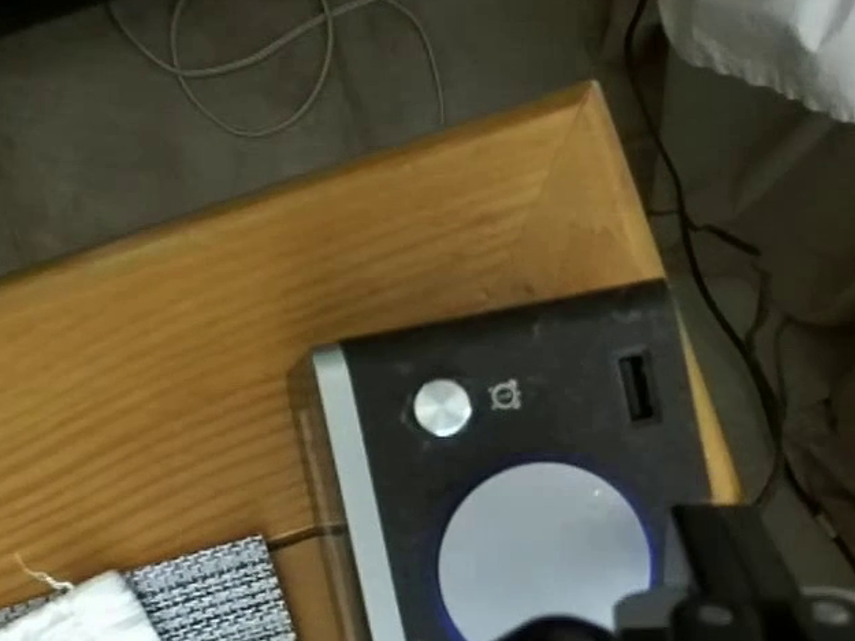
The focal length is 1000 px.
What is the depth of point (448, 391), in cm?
18.5
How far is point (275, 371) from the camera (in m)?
0.248
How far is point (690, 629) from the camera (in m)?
0.124
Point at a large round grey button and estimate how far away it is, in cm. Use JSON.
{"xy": [547, 552], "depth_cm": 18.7}
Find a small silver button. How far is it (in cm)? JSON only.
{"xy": [441, 407], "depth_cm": 18.5}
